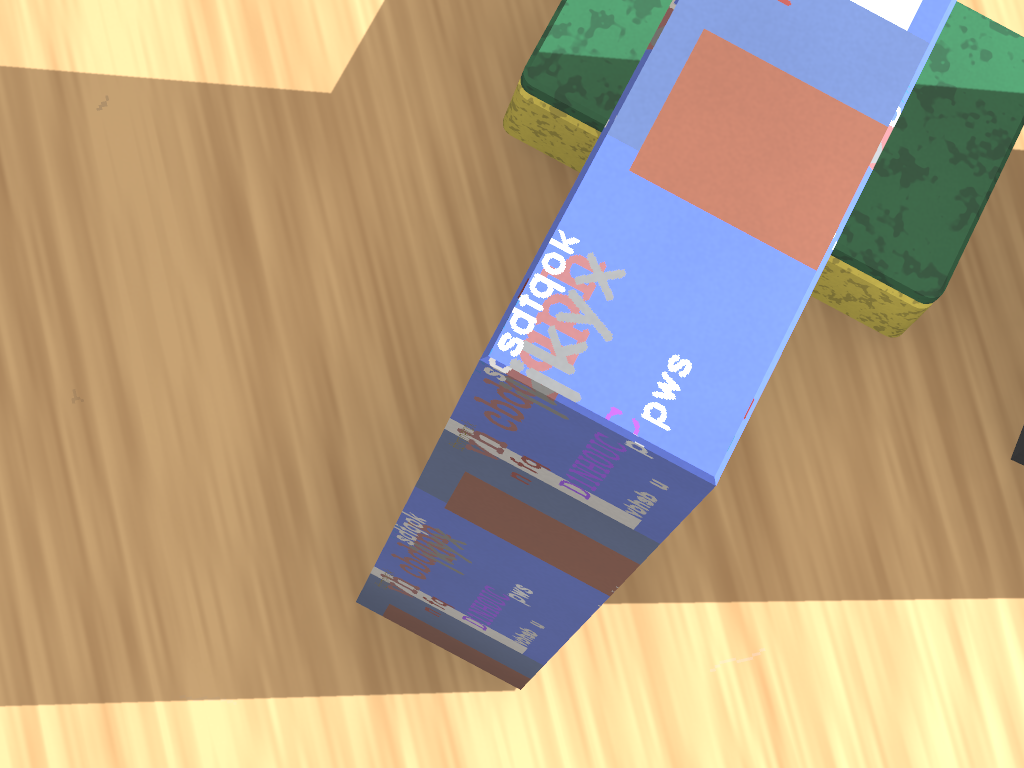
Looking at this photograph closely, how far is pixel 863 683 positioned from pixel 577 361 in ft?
0.63

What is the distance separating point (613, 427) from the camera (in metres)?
0.37

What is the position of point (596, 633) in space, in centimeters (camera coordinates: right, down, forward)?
(1.7, 4.9, 53.8)

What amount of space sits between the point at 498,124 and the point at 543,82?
0.03 m

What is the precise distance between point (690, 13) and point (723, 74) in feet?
0.03

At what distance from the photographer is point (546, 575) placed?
45.1 centimetres

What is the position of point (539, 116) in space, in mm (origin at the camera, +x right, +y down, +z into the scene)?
(5, -54, 547)

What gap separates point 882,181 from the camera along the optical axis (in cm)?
54.1

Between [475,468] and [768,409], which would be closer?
[475,468]

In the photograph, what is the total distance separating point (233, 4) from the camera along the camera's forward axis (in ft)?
1.84

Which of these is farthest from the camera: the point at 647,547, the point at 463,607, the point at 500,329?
the point at 463,607

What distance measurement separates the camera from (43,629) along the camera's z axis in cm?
52.2

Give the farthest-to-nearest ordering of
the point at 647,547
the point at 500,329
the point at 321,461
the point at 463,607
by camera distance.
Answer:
the point at 321,461
the point at 463,607
the point at 647,547
the point at 500,329

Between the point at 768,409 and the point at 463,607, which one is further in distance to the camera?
the point at 768,409

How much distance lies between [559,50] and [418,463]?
86 millimetres

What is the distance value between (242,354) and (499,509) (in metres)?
0.13

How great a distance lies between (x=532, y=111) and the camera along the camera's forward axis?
1.792 ft

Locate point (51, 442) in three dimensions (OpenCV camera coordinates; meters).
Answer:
(-0.090, 0.011, 0.532)

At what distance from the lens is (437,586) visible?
19.32 inches

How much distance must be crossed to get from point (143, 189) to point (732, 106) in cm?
19.4

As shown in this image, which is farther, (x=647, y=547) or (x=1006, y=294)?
(x=1006, y=294)

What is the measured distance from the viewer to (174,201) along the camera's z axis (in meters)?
0.55

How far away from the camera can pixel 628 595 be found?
1.775 feet
